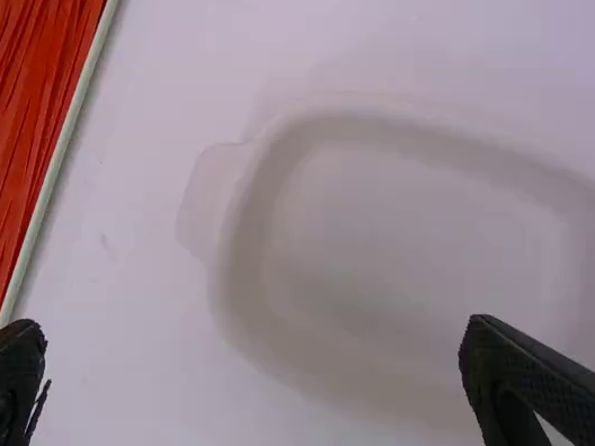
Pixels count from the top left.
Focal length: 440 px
Query: Is the dish at [409, 231] leftward or rightward of the gripper?
Result: right
Query: Along the gripper's axis, how far is the dish at [409, 231] ahead of the jaws?
Result: 13.3 cm
